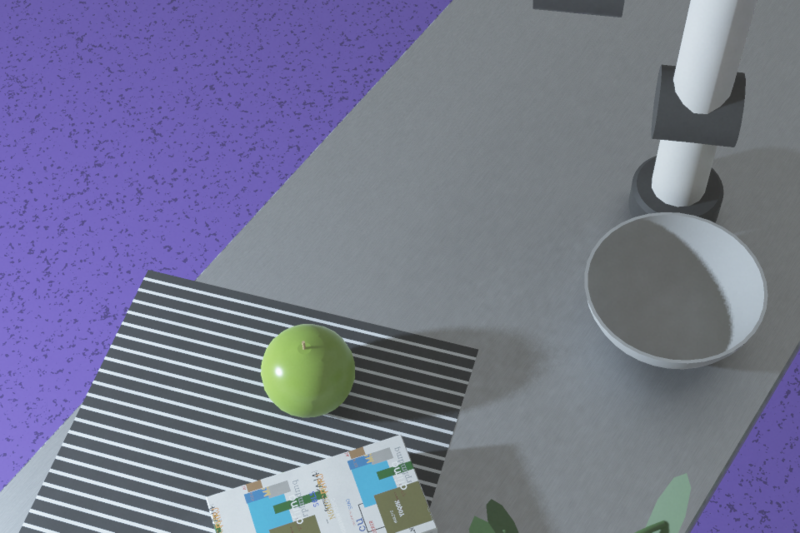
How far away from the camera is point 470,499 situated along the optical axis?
1.09 meters

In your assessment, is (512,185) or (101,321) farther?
(101,321)

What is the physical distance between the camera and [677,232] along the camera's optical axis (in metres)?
1.19

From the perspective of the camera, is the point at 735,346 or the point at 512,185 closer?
the point at 735,346

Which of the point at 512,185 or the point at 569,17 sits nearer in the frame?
the point at 512,185

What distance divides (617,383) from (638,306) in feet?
0.27

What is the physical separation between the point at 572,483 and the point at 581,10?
1.281 feet

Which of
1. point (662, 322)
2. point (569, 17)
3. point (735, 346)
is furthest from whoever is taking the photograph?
point (569, 17)

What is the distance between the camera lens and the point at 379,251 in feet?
4.06

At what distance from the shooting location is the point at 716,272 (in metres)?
1.19

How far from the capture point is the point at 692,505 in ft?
3.55

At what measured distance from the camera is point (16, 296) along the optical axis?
213.7 centimetres

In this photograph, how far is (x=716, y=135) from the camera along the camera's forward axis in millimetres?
1114

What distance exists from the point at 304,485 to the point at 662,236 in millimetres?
404

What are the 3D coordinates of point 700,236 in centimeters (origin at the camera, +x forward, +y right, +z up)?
(118.9, 27.4, 2.8)

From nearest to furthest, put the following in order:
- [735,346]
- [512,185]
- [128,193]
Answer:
[735,346] → [512,185] → [128,193]

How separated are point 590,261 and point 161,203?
1.23m

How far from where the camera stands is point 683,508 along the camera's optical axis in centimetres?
70.1

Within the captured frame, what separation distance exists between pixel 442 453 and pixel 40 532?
1.124 ft

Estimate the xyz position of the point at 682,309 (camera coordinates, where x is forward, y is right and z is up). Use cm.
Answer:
(118.6, 25.7, -3.9)

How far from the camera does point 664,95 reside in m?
1.11

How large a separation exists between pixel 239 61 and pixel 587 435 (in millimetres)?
1477

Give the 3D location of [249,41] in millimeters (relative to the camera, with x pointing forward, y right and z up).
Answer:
(2450, -283, 424)
